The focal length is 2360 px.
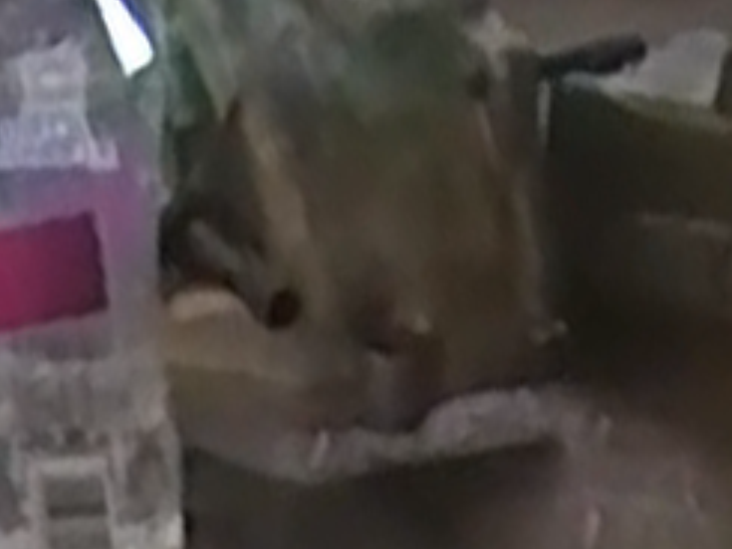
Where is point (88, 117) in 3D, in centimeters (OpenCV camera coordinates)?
(-6.8, -3.8, 57.1)

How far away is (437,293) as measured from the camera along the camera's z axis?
679 mm

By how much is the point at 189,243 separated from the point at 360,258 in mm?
49

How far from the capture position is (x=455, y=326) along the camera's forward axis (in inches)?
26.90

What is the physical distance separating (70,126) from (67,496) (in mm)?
98

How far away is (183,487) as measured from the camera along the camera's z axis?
2.090 feet

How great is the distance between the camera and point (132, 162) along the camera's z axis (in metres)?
0.56

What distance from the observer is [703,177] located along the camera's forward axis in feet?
2.47

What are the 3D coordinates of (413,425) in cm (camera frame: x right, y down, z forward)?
(1.4, 4.4, 68.8)

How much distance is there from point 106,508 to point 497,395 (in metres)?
0.14

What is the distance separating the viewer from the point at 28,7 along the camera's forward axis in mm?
558

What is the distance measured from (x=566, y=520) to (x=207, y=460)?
4.13 inches

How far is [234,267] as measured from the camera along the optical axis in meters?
0.66

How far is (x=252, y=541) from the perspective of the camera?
64.7cm

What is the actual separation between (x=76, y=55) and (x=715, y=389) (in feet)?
0.82

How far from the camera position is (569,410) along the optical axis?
0.71 meters

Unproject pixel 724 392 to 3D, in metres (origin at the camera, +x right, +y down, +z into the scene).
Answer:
(0.110, 0.036, 0.727)
